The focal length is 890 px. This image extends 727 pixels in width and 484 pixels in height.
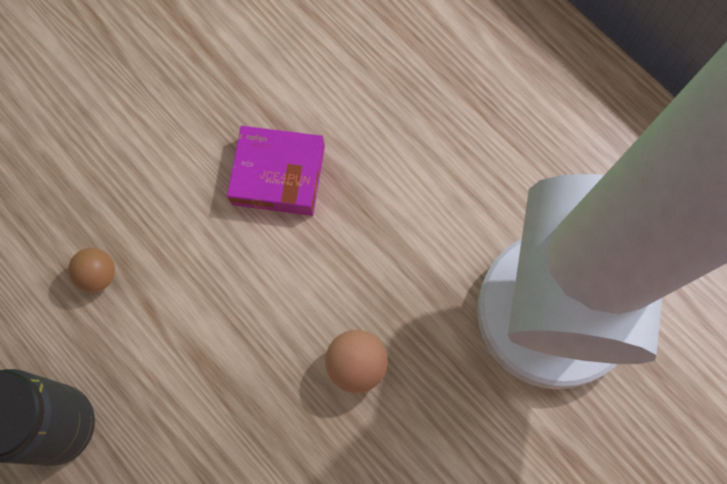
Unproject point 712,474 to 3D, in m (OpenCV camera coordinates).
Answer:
(0.312, 0.208, 0.796)

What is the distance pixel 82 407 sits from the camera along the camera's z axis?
79.5cm

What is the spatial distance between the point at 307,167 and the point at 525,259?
26.8 cm

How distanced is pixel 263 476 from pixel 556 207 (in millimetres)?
368

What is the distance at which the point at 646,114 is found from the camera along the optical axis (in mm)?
890

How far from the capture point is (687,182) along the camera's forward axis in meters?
0.408

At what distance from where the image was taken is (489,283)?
0.814 meters

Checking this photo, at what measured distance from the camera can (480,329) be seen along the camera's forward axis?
830 millimetres

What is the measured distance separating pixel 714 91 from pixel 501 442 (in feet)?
1.662

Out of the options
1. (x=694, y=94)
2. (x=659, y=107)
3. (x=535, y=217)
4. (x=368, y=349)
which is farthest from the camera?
(x=659, y=107)

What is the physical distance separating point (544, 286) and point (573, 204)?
0.064 meters

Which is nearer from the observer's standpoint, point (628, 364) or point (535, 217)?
point (535, 217)

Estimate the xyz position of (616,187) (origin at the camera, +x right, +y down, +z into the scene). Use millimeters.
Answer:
(140, -30, 491)

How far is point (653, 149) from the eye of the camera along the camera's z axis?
1.428ft

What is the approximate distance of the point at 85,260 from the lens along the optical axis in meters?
0.825

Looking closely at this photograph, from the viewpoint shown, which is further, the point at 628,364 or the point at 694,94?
the point at 628,364

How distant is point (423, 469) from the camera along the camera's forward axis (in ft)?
2.645

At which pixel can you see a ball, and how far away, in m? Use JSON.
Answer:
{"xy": [91, 270], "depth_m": 0.824}
